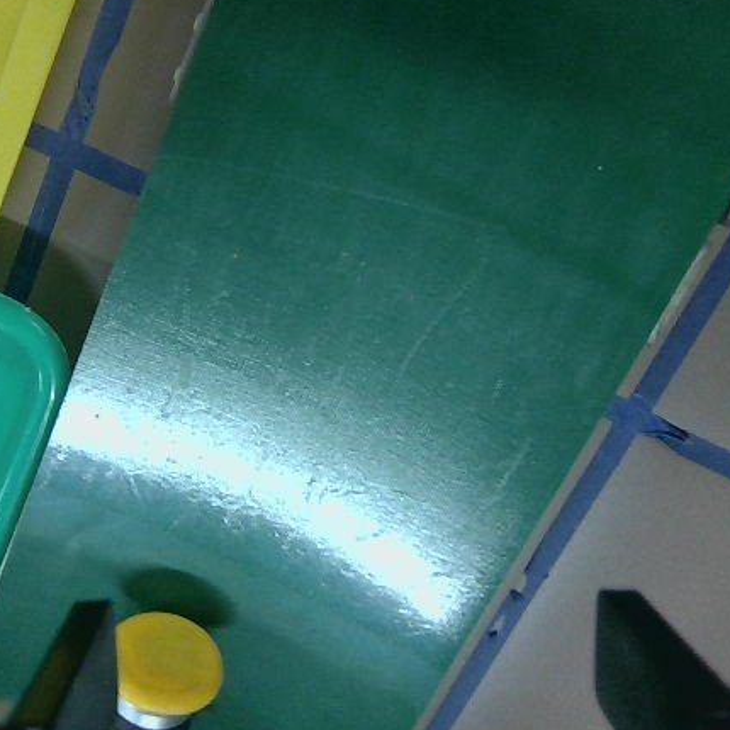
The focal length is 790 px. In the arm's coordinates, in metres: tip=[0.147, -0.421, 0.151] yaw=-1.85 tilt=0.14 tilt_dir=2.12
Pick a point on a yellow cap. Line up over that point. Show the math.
Yellow cap: pixel (170, 659)
Going straight down, the gripper lands at: (356, 459)
Error right in the picture ~ -0.057 m
Error up in the picture ~ -0.061 m
Picture right, in the arm's axes = (cos(yaw), sin(yaw)) = (cos(-1.85), sin(-1.85)) = (-0.276, -0.961)
Picture up, in the arm's axes = (-sin(yaw), cos(yaw)) = (0.961, -0.276)
Move = error right * picture right + error up * picture up = -0.057 * (-0.276, -0.961) + (-0.061) * (0.961, -0.276) = (-0.043, 0.072) m
Target = tip + move = (0.147, -0.421) + (-0.043, 0.072) = (0.104, -0.349) m
Distance to move = sqrt((-0.043)**2 + 0.072**2) = 0.084 m
Lined up before moving (within 0.02 m)? 0.084 >= 0.02, so no
